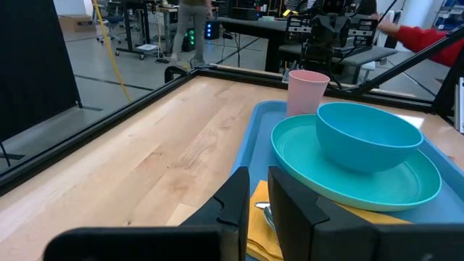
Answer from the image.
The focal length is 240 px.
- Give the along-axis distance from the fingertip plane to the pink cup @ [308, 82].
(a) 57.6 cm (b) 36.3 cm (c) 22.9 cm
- b
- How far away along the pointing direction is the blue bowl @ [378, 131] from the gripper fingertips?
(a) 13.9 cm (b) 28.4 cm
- b
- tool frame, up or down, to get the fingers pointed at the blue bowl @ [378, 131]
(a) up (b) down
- b
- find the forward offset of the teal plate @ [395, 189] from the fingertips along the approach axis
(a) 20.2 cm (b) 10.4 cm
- a
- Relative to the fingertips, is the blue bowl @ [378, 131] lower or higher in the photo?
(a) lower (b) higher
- b
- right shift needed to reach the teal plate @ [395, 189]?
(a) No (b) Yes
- b
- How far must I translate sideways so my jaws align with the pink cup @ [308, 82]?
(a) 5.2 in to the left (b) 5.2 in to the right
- b
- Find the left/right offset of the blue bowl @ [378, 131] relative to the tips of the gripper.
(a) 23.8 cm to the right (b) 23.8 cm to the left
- a
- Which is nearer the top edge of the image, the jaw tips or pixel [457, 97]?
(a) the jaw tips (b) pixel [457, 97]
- b
